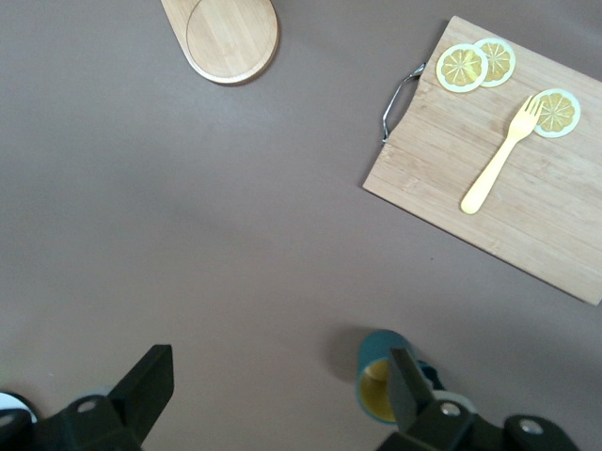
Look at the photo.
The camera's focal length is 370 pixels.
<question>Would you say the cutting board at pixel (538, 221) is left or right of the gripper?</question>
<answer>Looks like right.</answer>
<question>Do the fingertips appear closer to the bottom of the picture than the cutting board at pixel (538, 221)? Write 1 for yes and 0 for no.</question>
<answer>1.</answer>
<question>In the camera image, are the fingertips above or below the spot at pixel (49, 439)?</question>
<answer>The fingertips appear above the spot at pixel (49, 439) in the camera image.</answer>
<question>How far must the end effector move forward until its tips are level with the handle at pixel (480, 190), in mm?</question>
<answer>298 mm.</answer>
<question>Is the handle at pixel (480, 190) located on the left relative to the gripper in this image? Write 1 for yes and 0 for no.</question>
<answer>0</answer>
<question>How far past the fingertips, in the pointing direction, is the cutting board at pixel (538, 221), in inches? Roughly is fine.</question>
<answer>12 in ahead.</answer>
